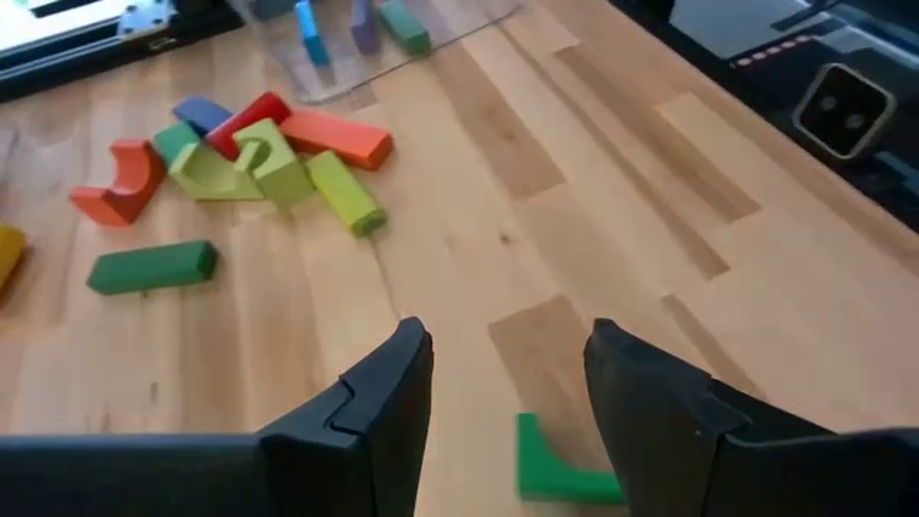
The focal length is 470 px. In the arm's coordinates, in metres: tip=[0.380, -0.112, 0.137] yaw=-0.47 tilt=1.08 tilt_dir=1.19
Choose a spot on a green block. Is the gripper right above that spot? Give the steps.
Green block: pixel (177, 264)
Spot straight below the gripper: (531, 471)
Offset right in the picture ~ -0.207 m
Offset up in the picture ~ 0.131 m
Picture right, in the arm's axes = (cos(yaw), sin(yaw)) = (cos(-0.47), sin(-0.47)) = (0.892, -0.453)
Picture up, in the arm's axes = (-sin(yaw), cos(yaw)) = (0.453, 0.892)
Move = offset right * picture right + offset up * picture up = -0.207 * (0.892, -0.453) + 0.131 * (0.453, 0.892) = (-0.125, 0.211) m
Goal = tip + move = (0.380, -0.112) + (-0.125, 0.211) = (0.255, 0.099) m
Length of the move = sqrt((-0.125)**2 + 0.211**2) = 0.245 m
Lined up (within 0.02 m)? 0.245 >= 0.02, so no
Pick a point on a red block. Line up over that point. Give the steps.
Red block: pixel (112, 206)
Spot straight below the gripper: (531, 471)
Offset right in the picture ~ -0.273 m
Offset up in the picture ~ 0.183 m
Picture right, in the arm's axes = (cos(yaw), sin(yaw)) = (cos(-0.47), sin(-0.47)) = (0.892, -0.453)
Picture up, in the arm's axes = (-sin(yaw), cos(yaw)) = (0.453, 0.892)
Move = offset right * picture right + offset up * picture up = -0.273 * (0.892, -0.453) + 0.183 * (0.453, 0.892) = (-0.161, 0.287) m
Goal = tip + move = (0.380, -0.112) + (-0.161, 0.287) = (0.219, 0.175) m
Length of the move = sqrt((-0.161)**2 + 0.287**2) = 0.329 m
Lined up before the move (within 0.02 m)? 0.329 >= 0.02, so no
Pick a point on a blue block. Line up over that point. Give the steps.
Blue block: pixel (313, 45)
Spot straight below the gripper: (531, 471)
Offset right in the picture ~ -0.158 m
Offset up in the picture ~ 0.359 m
Picture right, in the arm's axes = (cos(yaw), sin(yaw)) = (cos(-0.47), sin(-0.47)) = (0.892, -0.453)
Picture up, in the arm's axes = (-sin(yaw), cos(yaw)) = (0.453, 0.892)
Move = offset right * picture right + offset up * picture up = -0.158 * (0.892, -0.453) + 0.359 * (0.453, 0.892) = (0.022, 0.392) m
Goal = tip + move = (0.380, -0.112) + (0.022, 0.392) = (0.402, 0.280) m
Length of the move = sqrt(0.022**2 + 0.392**2) = 0.393 m
Lined up before the move (within 0.02 m)? 0.393 >= 0.02, so no
